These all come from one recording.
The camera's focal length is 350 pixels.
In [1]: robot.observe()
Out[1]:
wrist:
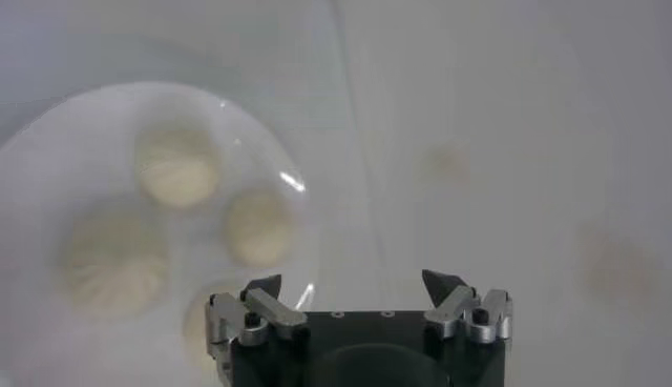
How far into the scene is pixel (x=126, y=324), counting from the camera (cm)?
29.3 cm
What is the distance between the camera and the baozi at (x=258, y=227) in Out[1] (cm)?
40.8 cm
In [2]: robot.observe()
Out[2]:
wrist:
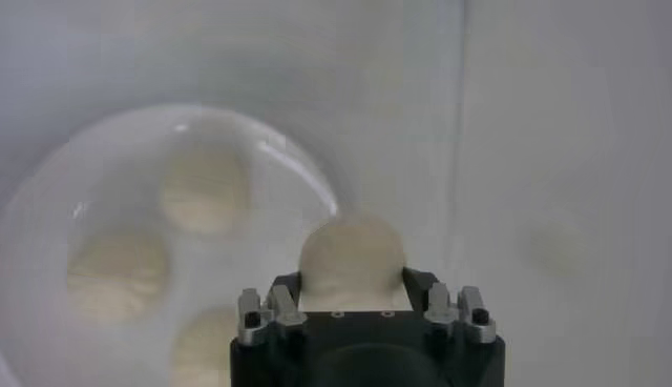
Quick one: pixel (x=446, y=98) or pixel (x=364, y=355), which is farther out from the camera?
pixel (x=446, y=98)
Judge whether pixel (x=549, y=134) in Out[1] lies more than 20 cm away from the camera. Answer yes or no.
yes
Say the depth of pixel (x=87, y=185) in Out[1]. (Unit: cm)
28.8 cm
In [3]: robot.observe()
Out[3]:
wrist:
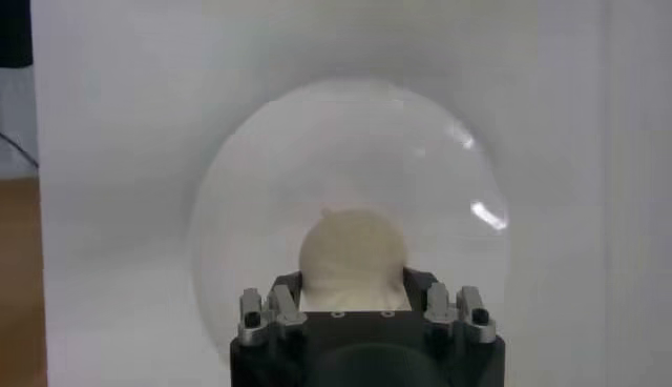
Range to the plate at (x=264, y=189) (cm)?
31.6 cm
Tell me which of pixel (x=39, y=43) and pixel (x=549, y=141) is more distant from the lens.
pixel (x=549, y=141)
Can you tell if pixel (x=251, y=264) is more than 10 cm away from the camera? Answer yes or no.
yes
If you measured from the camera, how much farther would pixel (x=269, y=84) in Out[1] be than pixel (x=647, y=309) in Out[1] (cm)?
12.5 cm
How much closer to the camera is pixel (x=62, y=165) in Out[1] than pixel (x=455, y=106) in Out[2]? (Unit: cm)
20.7 cm
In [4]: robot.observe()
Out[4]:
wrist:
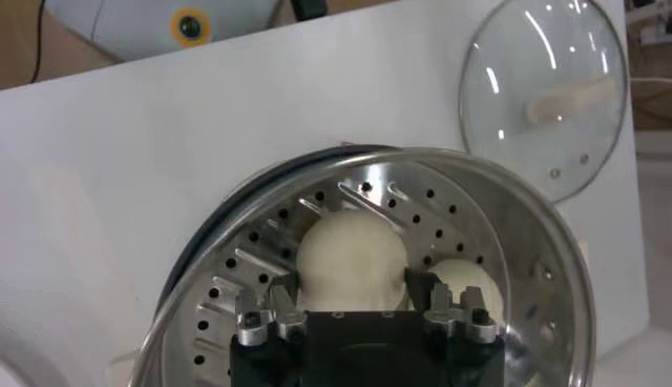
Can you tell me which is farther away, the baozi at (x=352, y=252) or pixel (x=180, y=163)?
pixel (x=180, y=163)
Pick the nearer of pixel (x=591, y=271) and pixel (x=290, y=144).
pixel (x=290, y=144)
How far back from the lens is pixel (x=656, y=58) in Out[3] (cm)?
42.8 cm
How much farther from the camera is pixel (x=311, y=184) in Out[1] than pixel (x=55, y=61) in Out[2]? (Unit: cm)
18.7 cm
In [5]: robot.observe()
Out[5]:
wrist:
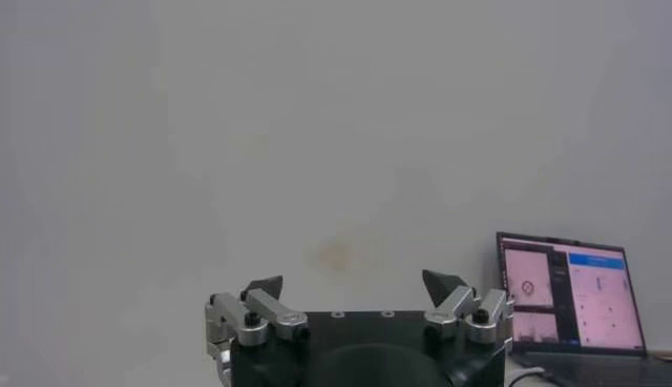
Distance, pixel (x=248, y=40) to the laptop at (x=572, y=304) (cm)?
85.4 cm
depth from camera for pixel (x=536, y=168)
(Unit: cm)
79.0 cm
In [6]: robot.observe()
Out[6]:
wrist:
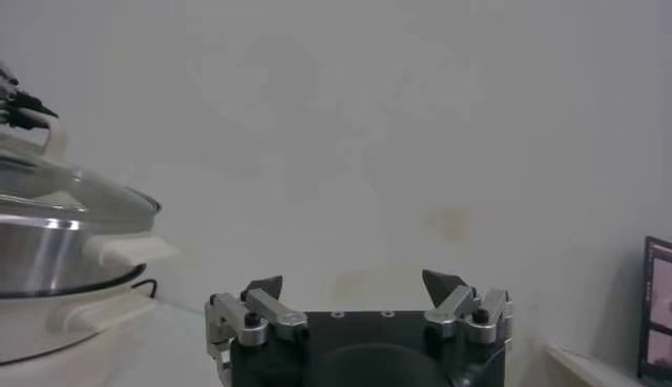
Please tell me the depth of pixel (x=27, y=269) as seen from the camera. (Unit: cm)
26.3 cm
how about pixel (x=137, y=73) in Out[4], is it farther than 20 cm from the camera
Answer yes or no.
yes
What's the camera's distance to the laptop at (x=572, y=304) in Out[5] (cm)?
73.2 cm
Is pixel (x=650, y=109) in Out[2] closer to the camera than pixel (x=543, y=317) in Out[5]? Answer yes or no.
yes
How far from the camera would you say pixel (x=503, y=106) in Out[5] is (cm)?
77.3 cm
